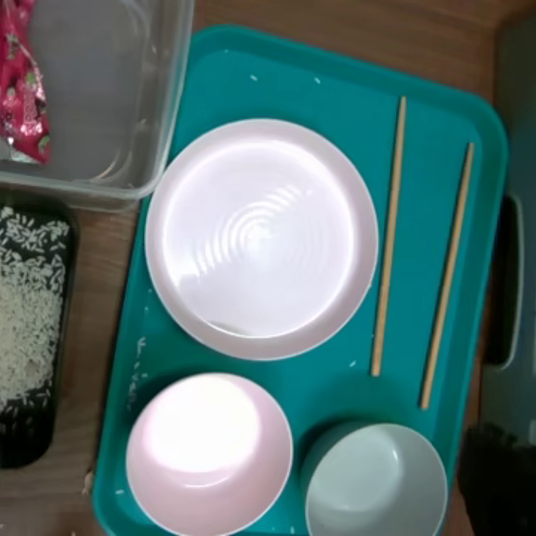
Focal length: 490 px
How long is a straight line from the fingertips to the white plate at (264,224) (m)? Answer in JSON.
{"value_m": 0.305}
